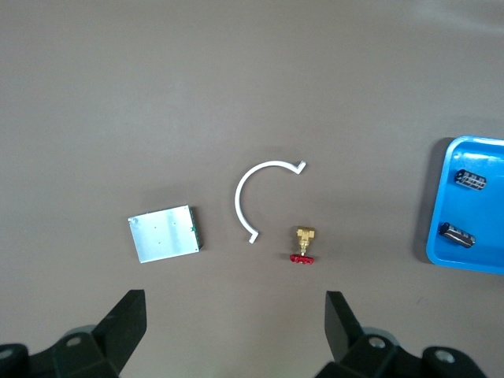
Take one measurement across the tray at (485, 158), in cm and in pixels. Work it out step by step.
True size ≈ 26.5 cm
Edges: (464, 136), (464, 268)
Size in the image = 268 − 136 = 132 px
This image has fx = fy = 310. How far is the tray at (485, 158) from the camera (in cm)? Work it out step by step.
Distance from the camera = focal length × true size / size in the image = 310 × 26.5 / 132 = 62.2 cm
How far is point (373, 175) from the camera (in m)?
0.63
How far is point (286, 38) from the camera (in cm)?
60.4
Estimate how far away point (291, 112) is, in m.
0.62
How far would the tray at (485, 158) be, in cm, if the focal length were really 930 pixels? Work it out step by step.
Distance from the camera = focal length × true size / size in the image = 930 × 26.5 / 132 = 186.7 cm
